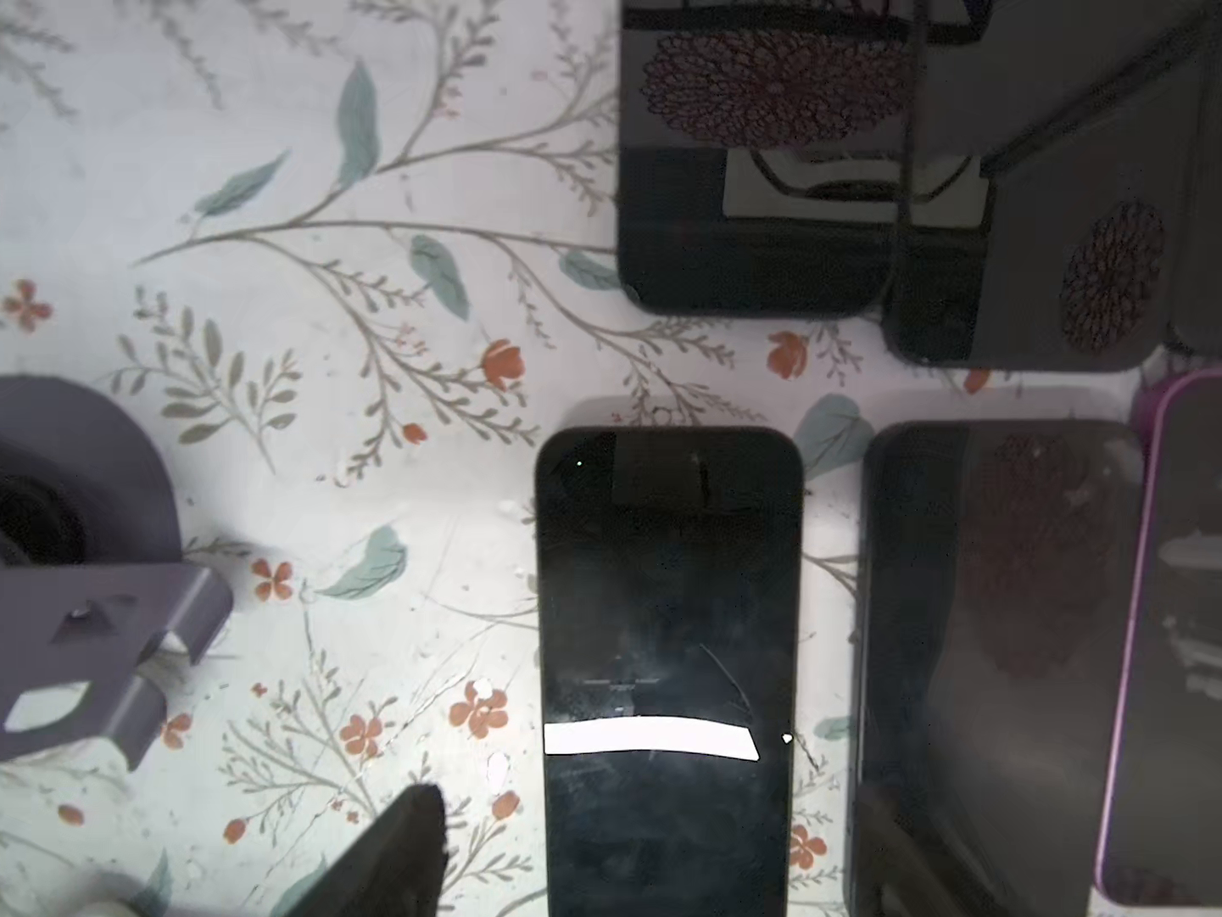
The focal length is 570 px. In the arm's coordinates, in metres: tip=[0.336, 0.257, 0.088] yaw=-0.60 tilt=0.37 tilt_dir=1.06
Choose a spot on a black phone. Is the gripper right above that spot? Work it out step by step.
Black phone: pixel (665, 688)
Spot straight below the gripper: (653, 657)
Offset right in the image: about 0.003 m
Offset up in the image: about -0.009 m
Image right, in the arm's axes = (cos(yaw), sin(yaw)) = (cos(-0.60), sin(-0.60)) = (0.825, -0.565)
Image up, in the arm's axes = (-sin(yaw), cos(yaw)) = (0.565, 0.825)
Move = offset right * image right + offset up * image up = 0.003 * (0.825, -0.565) + (-0.009) * (0.565, 0.825) = (-0.003, -0.009) m
New position = tip + move = (0.336, 0.257) + (-0.003, -0.009) = (0.333, 0.248) m
Distance to move = sqrt((-0.003)^2 + (-0.009)^2) = 0.009 m
Lined up (within 0.02 m)? 0.009 < 0.02, so yes
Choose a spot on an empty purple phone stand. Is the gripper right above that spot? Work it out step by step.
Empty purple phone stand: pixel (18, 634)
Spot straight below the gripper: (653, 657)
Offset right in the image: about -0.139 m
Offset up in the image: about 0.019 m
Image right, in the arm's axes = (cos(yaw), sin(yaw)) = (cos(-0.60), sin(-0.60)) = (0.825, -0.565)
Image up, in the arm's axes = (-sin(yaw), cos(yaw)) = (0.565, 0.825)
Move = offset right * image right + offset up * image up = -0.139 * (0.825, -0.565) + 0.019 * (0.565, 0.825) = (-0.104, 0.094) m
New position = tip + move = (0.336, 0.257) + (-0.104, 0.094) = (0.232, 0.351) m
Distance to move = sqrt((-0.104)^2 + 0.094^2) = 0.140 m
Lined up (within 0.02 m)? 0.140 >= 0.02, so no
